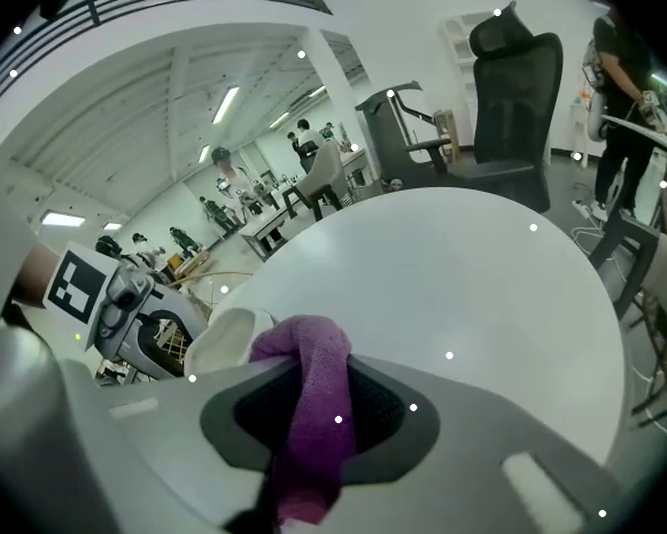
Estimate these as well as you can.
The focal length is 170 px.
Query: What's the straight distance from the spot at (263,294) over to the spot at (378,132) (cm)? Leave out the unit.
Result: 198
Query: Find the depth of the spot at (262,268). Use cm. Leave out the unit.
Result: 34
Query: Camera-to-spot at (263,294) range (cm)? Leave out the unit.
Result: 28
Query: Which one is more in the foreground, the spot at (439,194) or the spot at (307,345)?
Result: spot at (307,345)
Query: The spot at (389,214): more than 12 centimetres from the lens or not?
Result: yes
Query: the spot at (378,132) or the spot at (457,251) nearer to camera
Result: spot at (457,251)
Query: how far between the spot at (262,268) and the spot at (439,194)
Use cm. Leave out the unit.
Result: 36
